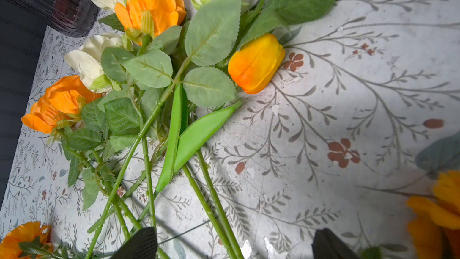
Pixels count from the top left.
Operator: What distance along the pointing axis separates the jaws from the orange bud near <255, 63>?
a) 89 millimetres b) 55 millimetres
Robot: a
Operator: What distance is the ruffled orange marigold near <28, 231> from the robot's fingertips?
a) 190 millimetres b) 400 millimetres c) 843 millimetres
Robot: b
Operator: How far should you strafe to line up with the orange bud near <255, 63>? No need to be exact.
Robot: 13 millimetres to the right
